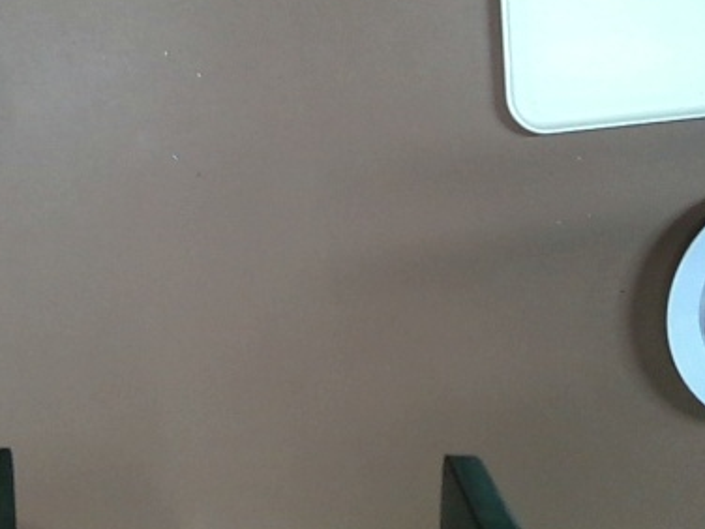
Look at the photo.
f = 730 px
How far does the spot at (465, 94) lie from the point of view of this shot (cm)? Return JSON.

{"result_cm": 61.5}

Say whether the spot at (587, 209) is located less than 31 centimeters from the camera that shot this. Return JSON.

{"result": false}

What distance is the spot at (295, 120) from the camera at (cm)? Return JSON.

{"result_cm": 60.1}

